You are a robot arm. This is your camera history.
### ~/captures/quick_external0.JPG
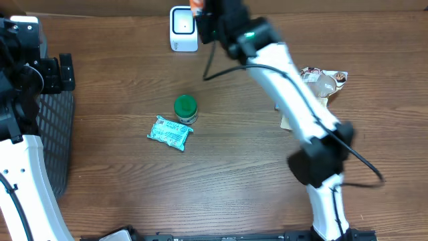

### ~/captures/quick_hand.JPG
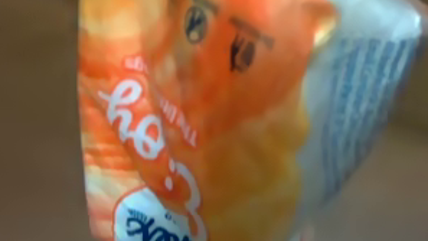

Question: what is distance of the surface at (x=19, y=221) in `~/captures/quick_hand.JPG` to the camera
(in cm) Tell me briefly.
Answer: About 37.3 cm.

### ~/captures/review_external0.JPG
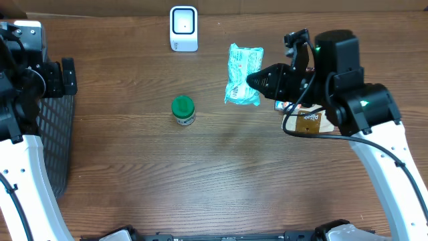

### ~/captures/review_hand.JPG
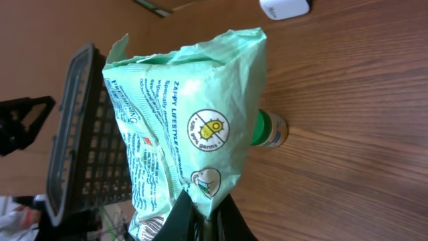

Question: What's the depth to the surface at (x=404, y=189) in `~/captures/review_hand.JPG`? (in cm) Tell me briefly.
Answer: It's roughly 28.0 cm from the lens.

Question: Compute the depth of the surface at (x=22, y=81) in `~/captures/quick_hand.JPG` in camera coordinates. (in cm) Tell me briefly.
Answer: Depth: 43.3 cm.

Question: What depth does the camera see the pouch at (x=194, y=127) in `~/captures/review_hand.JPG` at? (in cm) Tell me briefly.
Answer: It's 6.9 cm away.

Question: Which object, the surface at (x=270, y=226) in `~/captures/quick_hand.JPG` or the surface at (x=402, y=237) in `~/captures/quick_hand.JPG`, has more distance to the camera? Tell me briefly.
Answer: I'd go with the surface at (x=402, y=237) in `~/captures/quick_hand.JPG`.

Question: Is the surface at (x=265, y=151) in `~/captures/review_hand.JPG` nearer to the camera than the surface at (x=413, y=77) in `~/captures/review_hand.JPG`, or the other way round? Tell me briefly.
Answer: Should be the surface at (x=413, y=77) in `~/captures/review_hand.JPG`.

